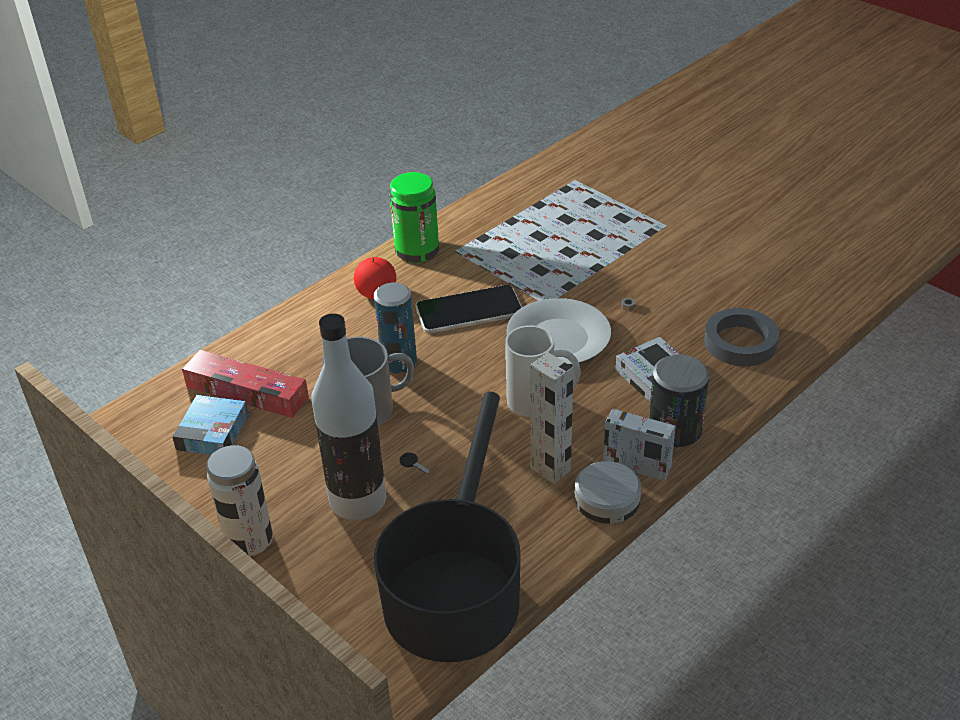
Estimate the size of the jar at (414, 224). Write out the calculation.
True span ≈ 14.6 cm
Edges: (411, 172), (417, 262)
Apparent span = √((417 - 411)² + (262 - 172)²) = 90 px
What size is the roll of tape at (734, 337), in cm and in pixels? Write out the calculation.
True span ≈ 10.7 cm
Edges: (705, 337), (778, 337)
Apparent span = 778 - 705 = 73 px
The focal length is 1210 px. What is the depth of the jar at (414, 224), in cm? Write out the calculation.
Depth = focal length · true span / apparent span = 1210 · 14.6 / 90 = 196.3 cm
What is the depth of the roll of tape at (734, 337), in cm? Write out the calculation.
Depth = focal length · true span / apparent span = 1210 · 10.7 / 73 = 177.4 cm
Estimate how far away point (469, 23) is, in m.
4.058
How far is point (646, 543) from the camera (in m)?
2.331
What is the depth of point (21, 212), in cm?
328.0
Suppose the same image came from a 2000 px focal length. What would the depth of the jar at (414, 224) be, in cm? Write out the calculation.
Depth = focal length · true span / apparent span = 2000 · 14.6 / 90 = 324.4 cm
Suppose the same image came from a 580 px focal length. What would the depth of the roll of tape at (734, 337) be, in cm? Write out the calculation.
Depth = focal length · true span / apparent span = 580 · 10.7 / 73 = 85.0 cm
